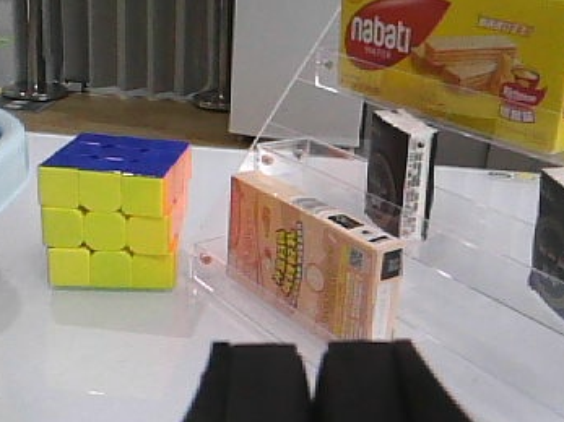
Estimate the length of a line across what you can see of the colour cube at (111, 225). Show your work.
Actual span ≈ 11.7 cm
Opposite edges: (109, 288), (115, 137)
Span in the image = √((115 − 109)² + (288 − 137)²) = 151 px
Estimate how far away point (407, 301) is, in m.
0.584
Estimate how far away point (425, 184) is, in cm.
50.5
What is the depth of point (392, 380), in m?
0.105
